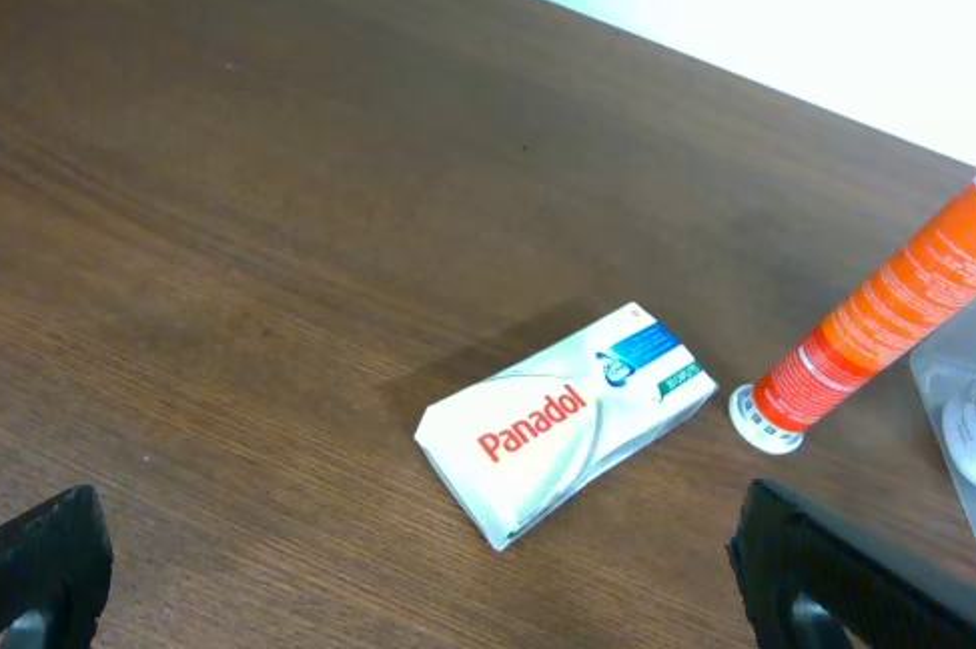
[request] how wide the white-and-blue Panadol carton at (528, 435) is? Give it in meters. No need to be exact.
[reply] 0.05 m
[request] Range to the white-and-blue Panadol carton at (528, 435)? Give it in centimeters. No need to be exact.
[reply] The camera is 23 cm from the white-and-blue Panadol carton at (528, 435).
